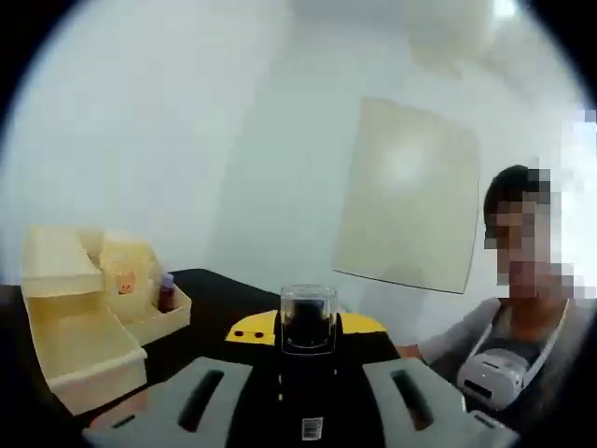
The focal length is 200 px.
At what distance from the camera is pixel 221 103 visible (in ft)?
2.022

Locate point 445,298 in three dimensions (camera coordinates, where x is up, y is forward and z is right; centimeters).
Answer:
(-30.1, 60.9, 58.8)

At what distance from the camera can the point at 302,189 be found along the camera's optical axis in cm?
74.2

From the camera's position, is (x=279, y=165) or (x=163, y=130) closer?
(x=163, y=130)

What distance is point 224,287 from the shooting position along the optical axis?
643 mm

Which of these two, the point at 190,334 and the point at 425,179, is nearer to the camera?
the point at 190,334

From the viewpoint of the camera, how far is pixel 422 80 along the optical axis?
672mm

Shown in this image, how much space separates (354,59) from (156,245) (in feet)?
4.041

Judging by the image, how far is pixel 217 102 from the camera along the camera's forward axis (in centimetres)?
59.6

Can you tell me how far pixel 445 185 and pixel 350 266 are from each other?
1.704 feet

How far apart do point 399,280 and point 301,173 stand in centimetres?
55.7

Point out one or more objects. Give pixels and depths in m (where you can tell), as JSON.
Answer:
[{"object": "pale yellow plastic drawer", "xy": [82, 350]}, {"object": "small purple bottle", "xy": [166, 293], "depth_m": 0.303}, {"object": "cream organiser tray", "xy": [140, 303]}]

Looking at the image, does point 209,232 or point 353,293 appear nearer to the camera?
point 353,293

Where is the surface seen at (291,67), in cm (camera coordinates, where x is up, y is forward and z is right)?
(82.4, 79.5, -5.5)

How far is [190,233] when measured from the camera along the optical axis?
0.666 m

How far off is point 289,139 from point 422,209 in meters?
0.600

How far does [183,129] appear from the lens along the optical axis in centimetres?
49.6

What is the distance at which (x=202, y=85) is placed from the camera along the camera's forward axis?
0.491m
